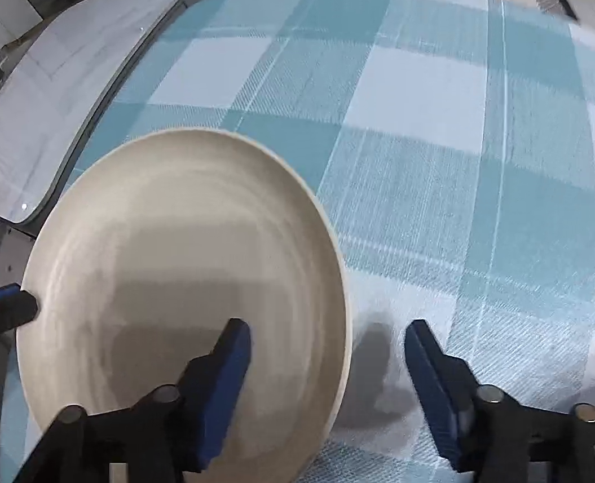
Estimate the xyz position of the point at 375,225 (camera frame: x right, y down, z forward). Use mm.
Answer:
(36, -7, 156)

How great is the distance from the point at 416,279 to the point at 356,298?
0.027 meters

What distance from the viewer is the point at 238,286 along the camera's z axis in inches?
6.11

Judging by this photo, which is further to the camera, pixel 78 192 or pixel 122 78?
pixel 122 78

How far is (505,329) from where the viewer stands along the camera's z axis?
12.7 centimetres

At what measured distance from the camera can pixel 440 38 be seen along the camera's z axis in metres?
0.188

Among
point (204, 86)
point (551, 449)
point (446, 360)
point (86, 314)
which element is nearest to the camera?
point (551, 449)

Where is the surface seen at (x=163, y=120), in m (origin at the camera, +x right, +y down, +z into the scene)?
(-0.092, -0.081, 0.211)

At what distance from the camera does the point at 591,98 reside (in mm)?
150

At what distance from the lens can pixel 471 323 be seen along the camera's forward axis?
0.431ft

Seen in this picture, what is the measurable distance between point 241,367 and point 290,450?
50 millimetres

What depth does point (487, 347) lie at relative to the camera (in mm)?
126

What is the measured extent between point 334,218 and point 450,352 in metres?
0.080

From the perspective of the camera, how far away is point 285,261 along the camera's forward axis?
0.151 meters

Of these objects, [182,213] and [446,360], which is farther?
[182,213]

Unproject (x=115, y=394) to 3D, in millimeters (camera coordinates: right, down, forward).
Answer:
(-98, 79, 152)

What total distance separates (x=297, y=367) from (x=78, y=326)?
0.432ft

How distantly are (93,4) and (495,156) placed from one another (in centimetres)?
90.2

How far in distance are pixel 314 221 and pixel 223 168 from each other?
0.194 ft

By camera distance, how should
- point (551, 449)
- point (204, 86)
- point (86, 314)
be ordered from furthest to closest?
point (204, 86) → point (86, 314) → point (551, 449)

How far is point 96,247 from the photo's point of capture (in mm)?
178

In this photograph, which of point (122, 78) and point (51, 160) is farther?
point (122, 78)

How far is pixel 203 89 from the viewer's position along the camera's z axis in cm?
21.3
